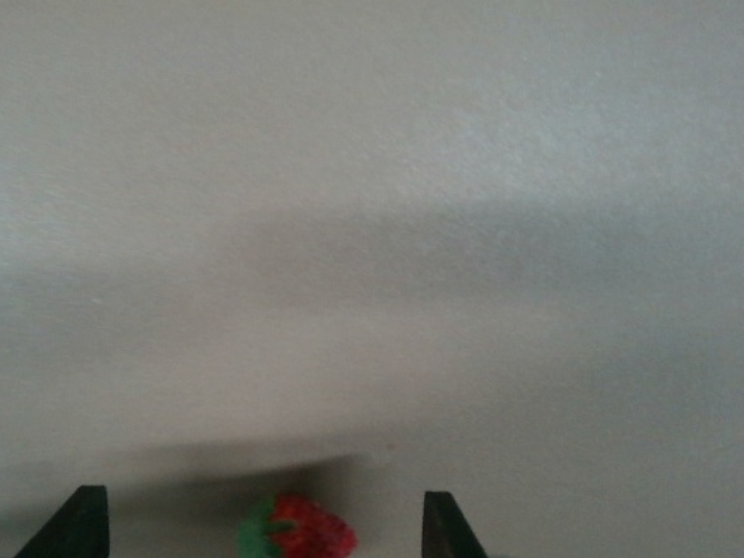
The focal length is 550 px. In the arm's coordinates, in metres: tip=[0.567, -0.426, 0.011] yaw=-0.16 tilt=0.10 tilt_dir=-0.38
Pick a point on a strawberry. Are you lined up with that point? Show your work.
Strawberry: pixel (293, 543)
Going straight down, the gripper lands at: (266, 522)
Error right in the picture ≈ 0.008 m
Error up in the picture ≈ -0.004 m
Picture right, in the arm's axes = (cos(yaw), sin(yaw)) = (cos(-0.16), sin(-0.16)) = (0.987, -0.159)
Picture up, in the arm's axes = (-sin(yaw), cos(yaw)) = (0.159, 0.987)
Move = error right × picture right + error up × picture up = 0.008 × (0.987, -0.159) + (-0.004) × (0.159, 0.987) = (0.007, -0.005) m
New position = tip + move = (0.567, -0.426) + (0.007, -0.005) = (0.574, -0.431) m
Length of the move = √(0.007² + (-0.005)²) = 0.009 m
Lined up (within 0.02 m)? 0.009 < 0.02, so yes
